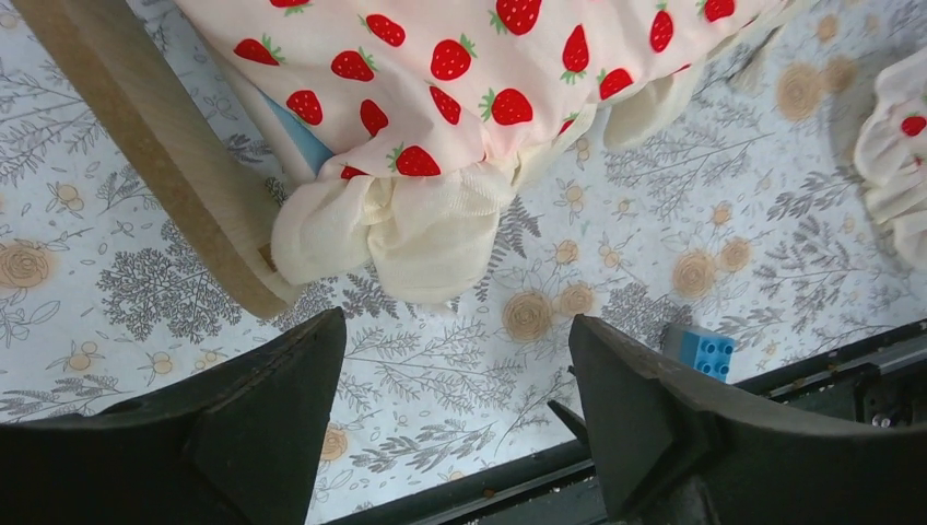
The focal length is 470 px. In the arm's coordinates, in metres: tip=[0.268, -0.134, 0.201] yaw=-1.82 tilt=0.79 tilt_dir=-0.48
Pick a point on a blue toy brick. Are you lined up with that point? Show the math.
Blue toy brick: at (705, 350)
Spot straight below the gripper: (425, 290)
Error right in the image: about 0.223 m
Error up in the image: about -0.064 m
Image right, in the arm's axes = (cos(yaw), sin(yaw)) = (cos(-1.82), sin(-1.82)) = (-0.247, -0.969)
Image up, in the arm's axes = (-sin(yaw), cos(yaw)) = (0.969, -0.247)
Move = error right * image right + error up * image up = 0.223 * (-0.247, -0.969) + (-0.064) * (0.969, -0.247) = (-0.117, -0.200) m
Target = tip + move = (0.268, -0.134) + (-0.117, -0.200) = (0.151, -0.334) m
Distance to move = sqrt((-0.117)^2 + (-0.200)^2) = 0.232 m
Lined up (within 0.02 m)? 0.232 >= 0.02, so no
